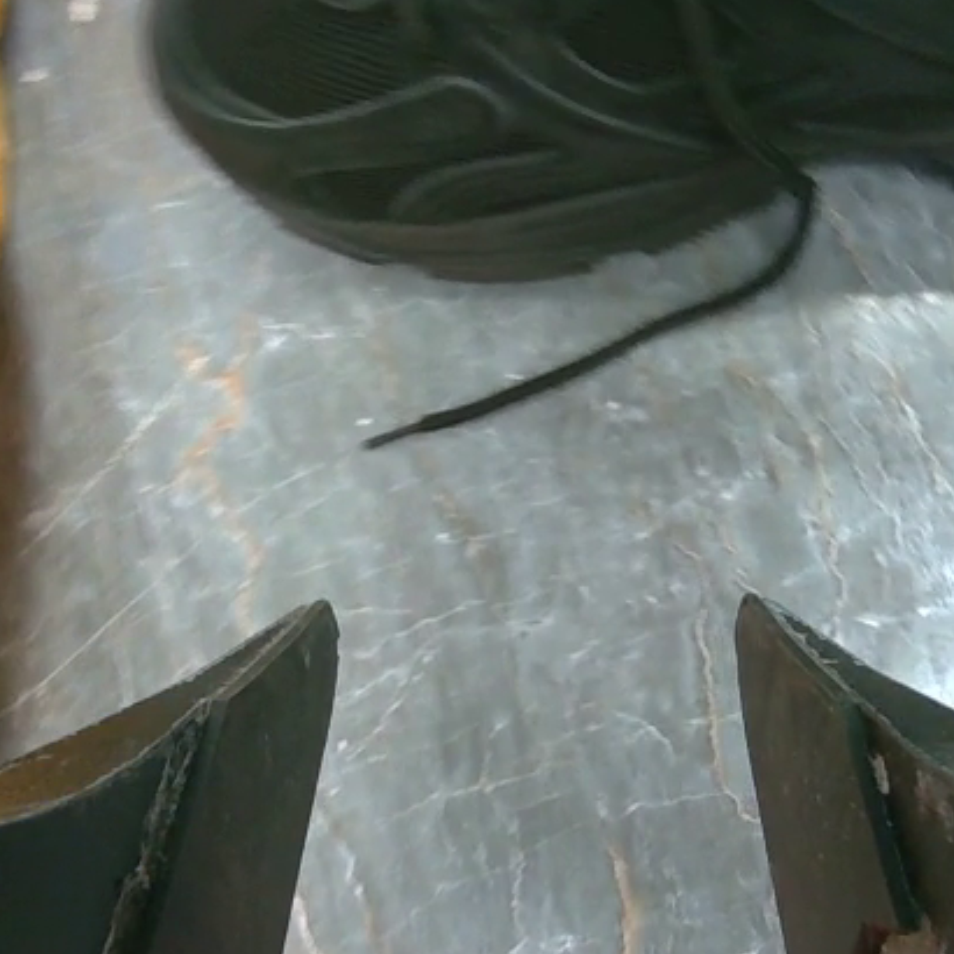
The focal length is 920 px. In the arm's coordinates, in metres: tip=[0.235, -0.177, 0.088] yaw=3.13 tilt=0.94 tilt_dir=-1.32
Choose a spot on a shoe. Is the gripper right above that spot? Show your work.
Shoe: at (457, 112)
Going straight down, the gripper lands at: (653, 590)
Error right in the picture ~ -0.026 m
Error up in the picture ~ 0.100 m
Picture right, in the arm's axes = (cos(yaw), sin(yaw)) = (cos(3.13), sin(3.13)) = (-1.000, 0.012)
Picture up, in the arm's axes = (-sin(yaw), cos(yaw)) = (-0.012, -1.000)
Move = error right * picture right + error up * picture up = -0.026 * (-1.000, 0.012) + 0.100 * (-0.012, -1.000) = (0.025, -0.100) m
Target = tip + move = (0.235, -0.177) + (0.025, -0.100) = (0.260, -0.277) m
Length of the move = sqrt(0.025**2 + (-0.100)**2) = 0.103 m
Lined up (within 0.02 m)? 0.103 >= 0.02, so no
